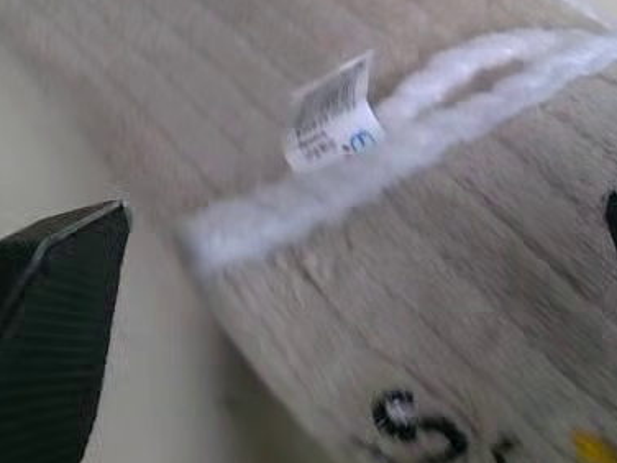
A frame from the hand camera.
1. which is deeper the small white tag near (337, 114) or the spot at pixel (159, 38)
the spot at pixel (159, 38)
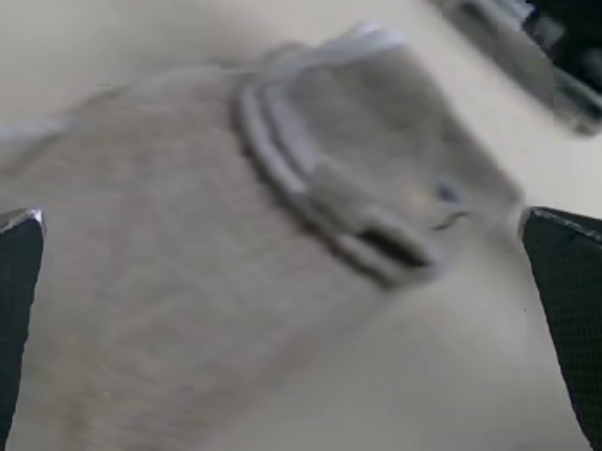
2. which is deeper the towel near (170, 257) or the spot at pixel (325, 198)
the spot at pixel (325, 198)
